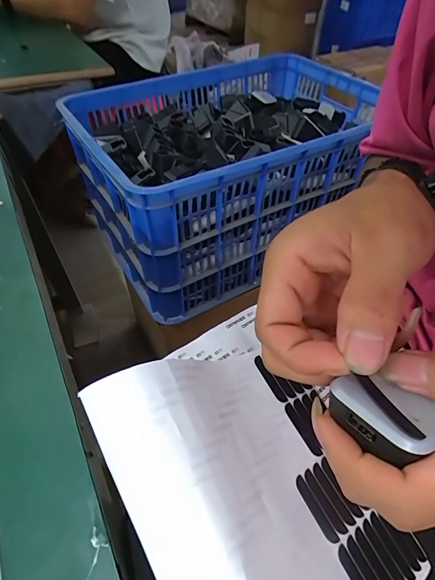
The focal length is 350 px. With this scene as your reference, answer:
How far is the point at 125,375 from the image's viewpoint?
176 millimetres

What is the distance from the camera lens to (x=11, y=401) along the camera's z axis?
0.772 ft

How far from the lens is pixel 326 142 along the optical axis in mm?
566

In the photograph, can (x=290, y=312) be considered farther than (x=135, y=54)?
No

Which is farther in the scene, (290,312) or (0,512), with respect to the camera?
(0,512)

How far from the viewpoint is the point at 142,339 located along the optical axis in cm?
113.5

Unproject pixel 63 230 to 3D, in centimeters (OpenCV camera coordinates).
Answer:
(-65.1, -25.3, 146.6)

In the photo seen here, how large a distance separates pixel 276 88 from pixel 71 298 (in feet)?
2.68

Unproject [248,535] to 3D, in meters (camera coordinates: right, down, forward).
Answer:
(0.014, 0.113, 0.159)

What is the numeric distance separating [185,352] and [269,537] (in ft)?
0.40

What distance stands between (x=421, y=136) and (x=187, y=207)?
1.040 ft

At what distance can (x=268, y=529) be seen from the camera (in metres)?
0.17

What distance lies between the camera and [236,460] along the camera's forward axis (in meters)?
0.19

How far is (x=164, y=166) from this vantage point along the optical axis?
22.36 inches

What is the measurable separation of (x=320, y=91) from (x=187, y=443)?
0.86 m

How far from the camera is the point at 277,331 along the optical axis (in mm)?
158

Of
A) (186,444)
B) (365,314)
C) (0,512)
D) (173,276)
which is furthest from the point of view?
(173,276)

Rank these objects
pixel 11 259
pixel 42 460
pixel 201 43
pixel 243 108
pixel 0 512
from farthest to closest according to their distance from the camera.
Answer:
pixel 201 43 > pixel 243 108 > pixel 11 259 > pixel 42 460 > pixel 0 512

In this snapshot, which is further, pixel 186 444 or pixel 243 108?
pixel 243 108

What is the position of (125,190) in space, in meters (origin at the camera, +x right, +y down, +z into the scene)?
(-0.125, -0.135, 0.469)

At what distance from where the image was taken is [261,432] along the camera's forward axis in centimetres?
21.8

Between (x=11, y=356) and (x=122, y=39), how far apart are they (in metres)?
1.51
